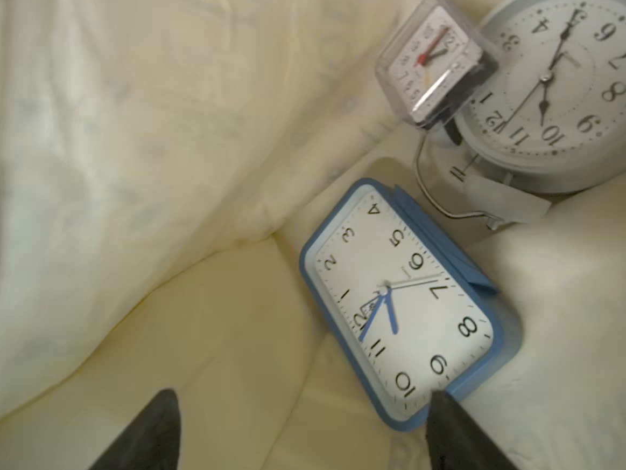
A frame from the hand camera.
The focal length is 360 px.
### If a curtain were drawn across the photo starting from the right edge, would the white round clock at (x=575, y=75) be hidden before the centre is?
Yes.

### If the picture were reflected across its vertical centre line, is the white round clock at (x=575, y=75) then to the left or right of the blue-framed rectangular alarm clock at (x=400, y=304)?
Left.

